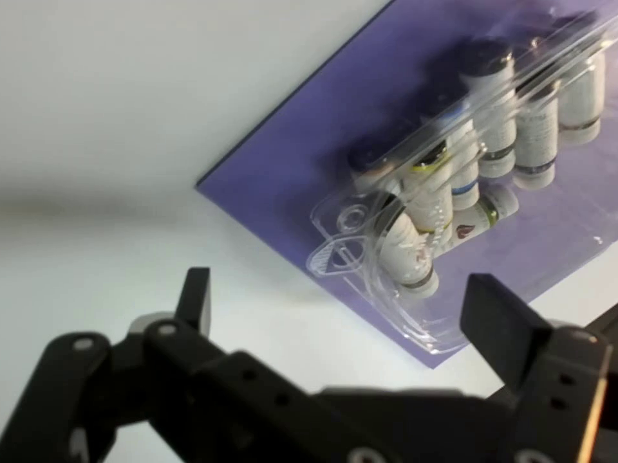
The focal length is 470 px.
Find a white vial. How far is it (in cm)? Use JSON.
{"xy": [487, 69], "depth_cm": 22.1}
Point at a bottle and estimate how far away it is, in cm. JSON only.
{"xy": [444, 107], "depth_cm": 23.3}
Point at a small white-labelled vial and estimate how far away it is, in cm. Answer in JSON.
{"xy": [581, 98], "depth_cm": 25.2}
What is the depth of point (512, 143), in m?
0.255
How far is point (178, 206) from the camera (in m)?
0.245
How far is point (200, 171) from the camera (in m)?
0.236
